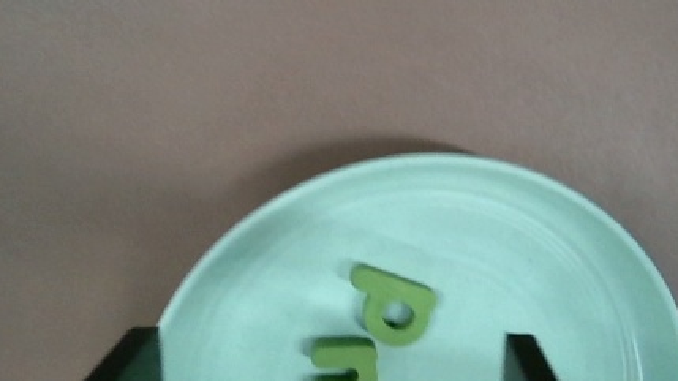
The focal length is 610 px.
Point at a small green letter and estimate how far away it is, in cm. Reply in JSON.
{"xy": [389, 291], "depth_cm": 21.9}
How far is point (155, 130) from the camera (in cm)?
21.5
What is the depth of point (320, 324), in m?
0.224
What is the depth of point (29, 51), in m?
0.208
